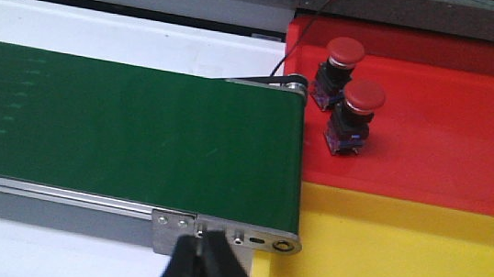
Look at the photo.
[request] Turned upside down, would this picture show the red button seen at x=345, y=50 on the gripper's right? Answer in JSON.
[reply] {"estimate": "no"}
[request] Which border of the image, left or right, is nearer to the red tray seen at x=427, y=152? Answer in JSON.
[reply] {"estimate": "right"}
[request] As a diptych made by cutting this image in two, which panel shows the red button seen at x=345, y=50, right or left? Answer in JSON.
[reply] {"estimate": "right"}
